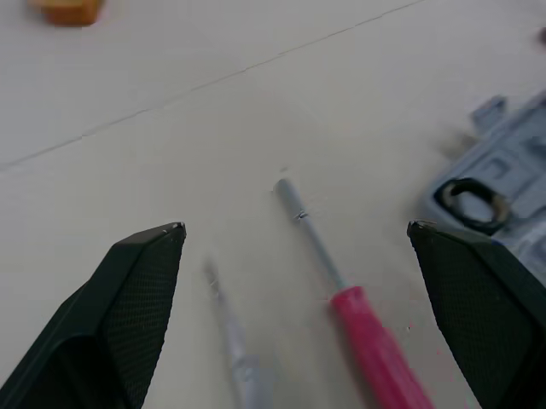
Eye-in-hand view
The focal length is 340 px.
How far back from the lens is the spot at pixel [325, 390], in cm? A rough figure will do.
16 centimetres
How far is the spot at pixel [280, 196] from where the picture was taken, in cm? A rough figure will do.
23 centimetres
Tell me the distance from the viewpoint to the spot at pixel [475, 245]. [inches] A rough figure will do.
3 inches
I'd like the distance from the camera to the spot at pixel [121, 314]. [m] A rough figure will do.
0.06 metres
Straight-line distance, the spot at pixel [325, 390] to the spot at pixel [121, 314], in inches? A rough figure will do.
5 inches
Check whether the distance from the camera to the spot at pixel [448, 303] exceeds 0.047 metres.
Yes
